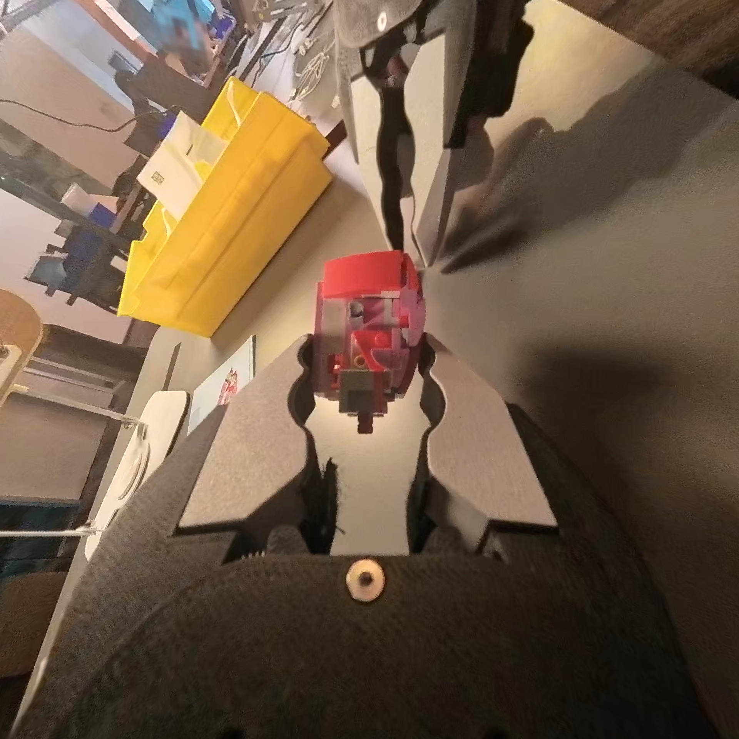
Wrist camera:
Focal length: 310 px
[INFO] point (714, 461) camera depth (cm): 9.8
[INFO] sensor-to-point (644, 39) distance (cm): 93.2
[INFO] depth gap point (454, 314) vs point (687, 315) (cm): 6.8
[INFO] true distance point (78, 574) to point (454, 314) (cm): 57.3
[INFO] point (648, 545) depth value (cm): 10.0
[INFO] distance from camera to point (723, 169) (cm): 12.6
